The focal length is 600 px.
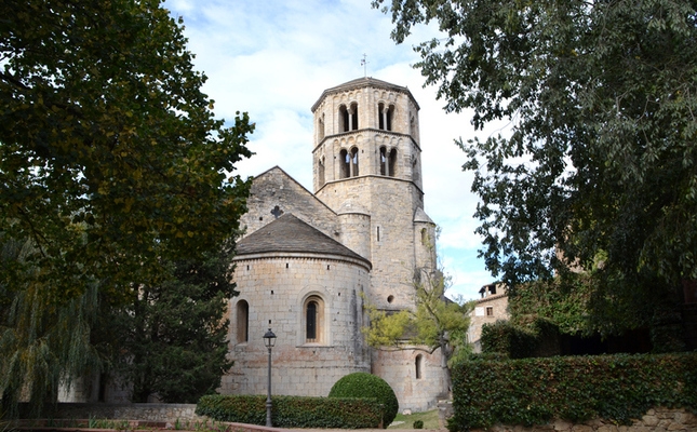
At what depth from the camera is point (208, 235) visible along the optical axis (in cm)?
925

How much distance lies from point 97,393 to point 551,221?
56.6ft

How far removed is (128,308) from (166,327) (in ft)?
5.06

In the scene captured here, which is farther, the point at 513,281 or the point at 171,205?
the point at 513,281

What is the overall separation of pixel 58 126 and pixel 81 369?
35.9ft

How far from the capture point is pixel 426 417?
2456 cm

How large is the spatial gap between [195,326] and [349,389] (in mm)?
5350

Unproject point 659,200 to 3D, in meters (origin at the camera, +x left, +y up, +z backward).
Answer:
(-5.66, 0.28, -10.86)

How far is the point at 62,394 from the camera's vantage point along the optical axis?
2178 centimetres

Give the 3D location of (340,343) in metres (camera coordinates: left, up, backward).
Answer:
(0.30, -5.11, -23.83)

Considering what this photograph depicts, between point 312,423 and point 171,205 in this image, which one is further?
point 312,423

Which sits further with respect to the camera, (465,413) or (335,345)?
(335,345)

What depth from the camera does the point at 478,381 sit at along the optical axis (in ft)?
45.8

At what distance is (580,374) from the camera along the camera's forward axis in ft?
43.2

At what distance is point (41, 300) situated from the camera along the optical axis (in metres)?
15.7

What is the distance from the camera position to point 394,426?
21.3 m

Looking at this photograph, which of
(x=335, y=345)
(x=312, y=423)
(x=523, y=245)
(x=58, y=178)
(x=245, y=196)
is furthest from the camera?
(x=335, y=345)

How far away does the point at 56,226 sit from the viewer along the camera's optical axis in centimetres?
1066

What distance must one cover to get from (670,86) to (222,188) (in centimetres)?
741

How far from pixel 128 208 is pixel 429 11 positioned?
6.83 metres

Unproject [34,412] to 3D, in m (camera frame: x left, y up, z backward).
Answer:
(8.45, -5.27, -16.05)

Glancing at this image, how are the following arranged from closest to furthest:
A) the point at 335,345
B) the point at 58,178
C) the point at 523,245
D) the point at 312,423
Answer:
the point at 58,178
the point at 523,245
the point at 312,423
the point at 335,345

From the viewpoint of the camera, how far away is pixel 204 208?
896cm
